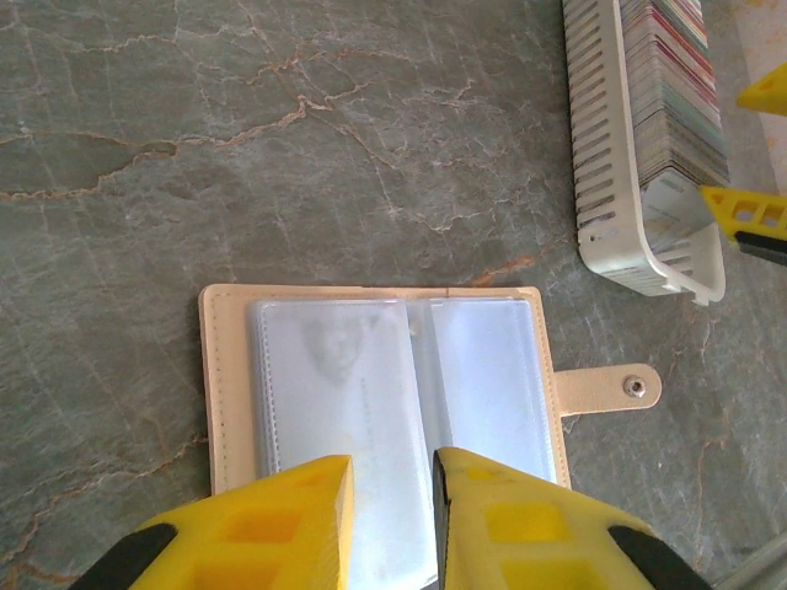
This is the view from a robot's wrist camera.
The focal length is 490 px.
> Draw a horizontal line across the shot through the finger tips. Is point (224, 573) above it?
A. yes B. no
B. no
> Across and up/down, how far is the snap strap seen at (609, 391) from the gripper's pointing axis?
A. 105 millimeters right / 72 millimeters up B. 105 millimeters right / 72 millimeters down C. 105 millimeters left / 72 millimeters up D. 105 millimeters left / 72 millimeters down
B. 105 millimeters right / 72 millimeters down
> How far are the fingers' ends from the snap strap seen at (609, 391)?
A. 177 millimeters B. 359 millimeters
A. 177 millimeters
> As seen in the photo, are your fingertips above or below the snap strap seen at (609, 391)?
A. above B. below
B. below
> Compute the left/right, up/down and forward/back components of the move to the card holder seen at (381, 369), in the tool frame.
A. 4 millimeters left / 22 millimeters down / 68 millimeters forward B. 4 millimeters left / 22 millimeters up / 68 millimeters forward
A. 4 millimeters left / 22 millimeters down / 68 millimeters forward
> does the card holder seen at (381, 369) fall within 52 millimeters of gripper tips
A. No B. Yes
A. No
